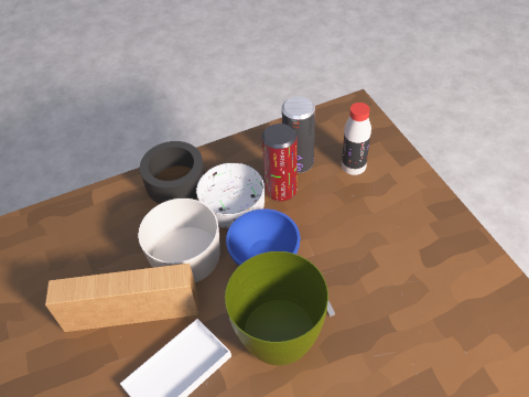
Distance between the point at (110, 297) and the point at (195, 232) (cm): 19.7
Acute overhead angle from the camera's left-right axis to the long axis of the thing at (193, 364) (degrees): 44
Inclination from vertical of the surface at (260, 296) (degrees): 14
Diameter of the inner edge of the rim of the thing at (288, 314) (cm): 12.8
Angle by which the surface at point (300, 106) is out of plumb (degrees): 90
